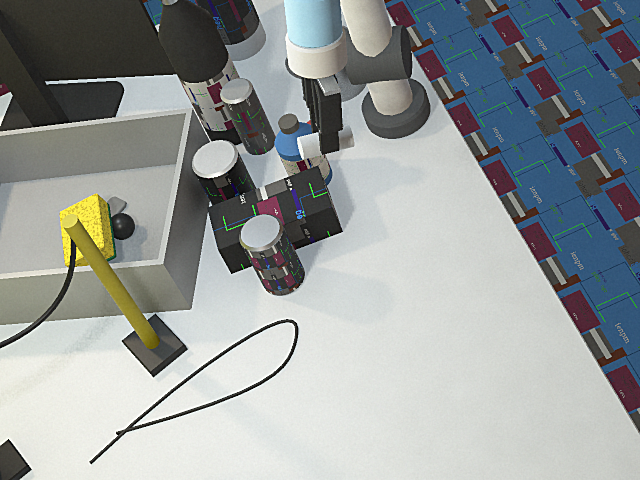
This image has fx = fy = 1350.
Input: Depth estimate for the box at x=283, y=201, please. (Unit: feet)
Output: 6.7 feet
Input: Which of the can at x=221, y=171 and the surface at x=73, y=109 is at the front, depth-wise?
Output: the can at x=221, y=171
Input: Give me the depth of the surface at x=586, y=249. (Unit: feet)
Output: 9.1 feet
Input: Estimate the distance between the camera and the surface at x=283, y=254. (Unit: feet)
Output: 6.4 feet
